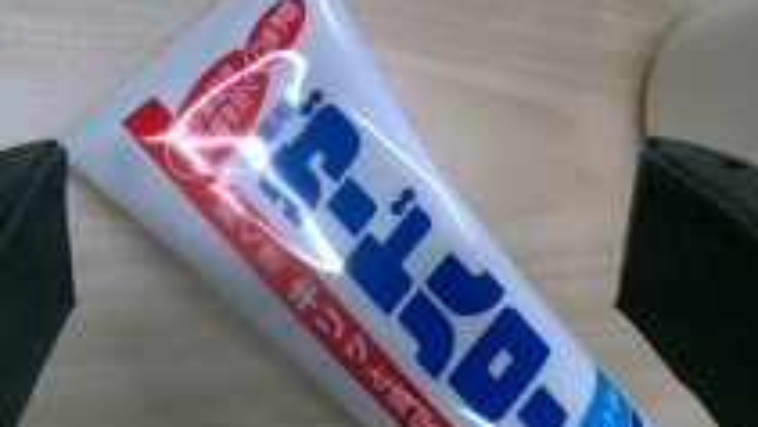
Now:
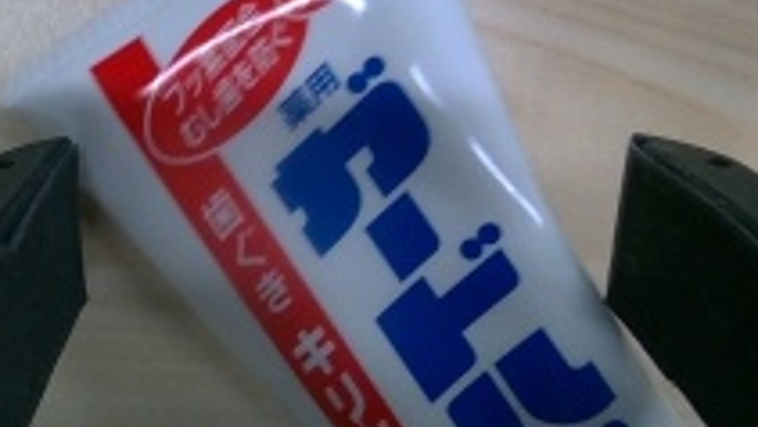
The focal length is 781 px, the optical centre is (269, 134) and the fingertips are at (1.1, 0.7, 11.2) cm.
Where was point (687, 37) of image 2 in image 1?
[529, 59]
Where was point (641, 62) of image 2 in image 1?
[499, 80]
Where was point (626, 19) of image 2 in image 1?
[484, 51]
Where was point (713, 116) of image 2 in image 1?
[555, 113]
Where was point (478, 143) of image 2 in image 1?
[392, 143]
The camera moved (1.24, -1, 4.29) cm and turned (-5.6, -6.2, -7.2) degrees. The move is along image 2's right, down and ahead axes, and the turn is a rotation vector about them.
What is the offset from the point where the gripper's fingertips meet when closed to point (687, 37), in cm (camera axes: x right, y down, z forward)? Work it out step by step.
In image 1: (529, 59)
Lens distortion: too large to triangulate
Depth by eye ≈ 13.7 cm
Right of the camera = (x − centre x) × depth / focal length = (687 − 269) × 13.7 / 781 = 7.3 cm
Down from the camera = (y − centre y) × depth / focal length = (37 − 134) × 13.7 / 781 = -1.7 cm
From the fingertips = (right, down, depth) − fingertips = (7.3, -1.7, 13.7) − (1.1, 0.7, 11.2) = (6.2, -2.4, 2.5) cm
Between the fingers? no
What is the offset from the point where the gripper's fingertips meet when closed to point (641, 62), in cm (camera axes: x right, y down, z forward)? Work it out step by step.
In image 1: (499, 80)
Lens distortion: small
Corrected for the turn = (499, 80) rotated by (5.6, 6.2, 7.2) degrees = (607, 35)
Disparity in x = 607 − 641 = -34 px
Pixels from centre = 607 − 269 = 338 px
Depth = (focal length × move right − pixels from centre × move ahead) / disparity = (781 × 1.24 − 338 × 4.29) / (-34) = (968.44 − 1450.02) / (-34) = -481.58 / (-34) = 14.2 cm
Right of the camera = (x − centre x) × depth / focal length = (641 − 269) × 14.2 / 781 = 6.8 cm
Down from the camera = (y − centre y) × depth / focal length = (62 − 134) × 14.2 / 781 = -1.3 cm
From the fingertips = (right, down, depth) − fingertips = (6.8, -1.3, 14.2) − (1.1, 0.7, 11.2) = (5.7, -2.0, 3.0) cm
Between the fingers? no
